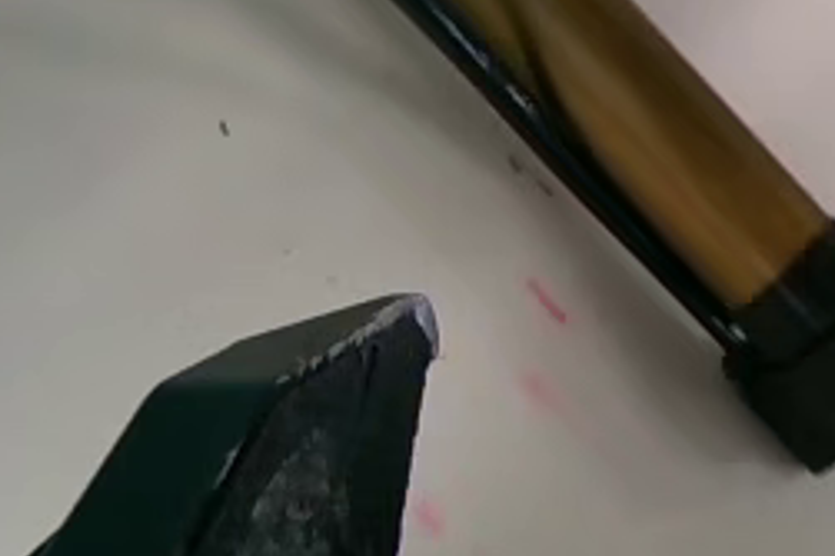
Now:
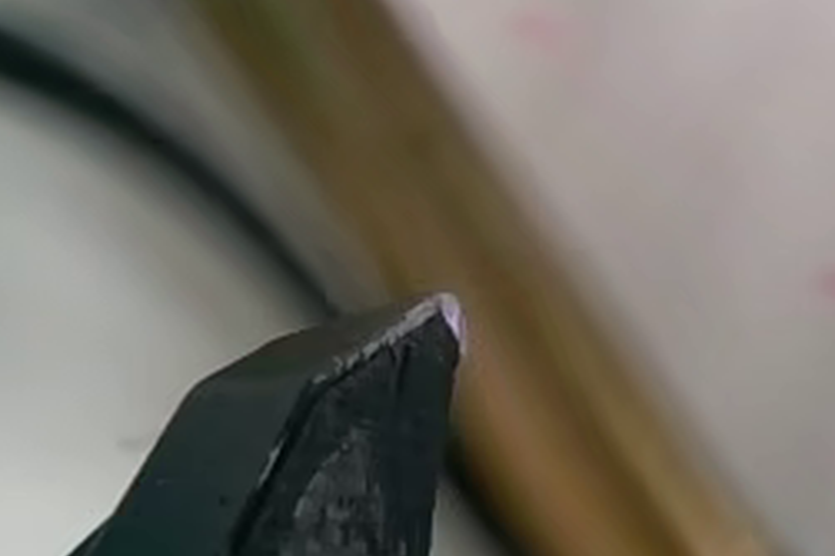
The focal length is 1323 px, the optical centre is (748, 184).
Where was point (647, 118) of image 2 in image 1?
[646, 501]
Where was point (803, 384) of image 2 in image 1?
out of view
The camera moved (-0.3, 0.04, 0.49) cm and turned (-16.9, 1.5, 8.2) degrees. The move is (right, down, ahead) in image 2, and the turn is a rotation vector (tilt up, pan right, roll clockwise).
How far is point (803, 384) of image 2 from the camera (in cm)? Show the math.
Match in image 1: out of view, so can't triangulate
Depth ≈ 24.8 cm
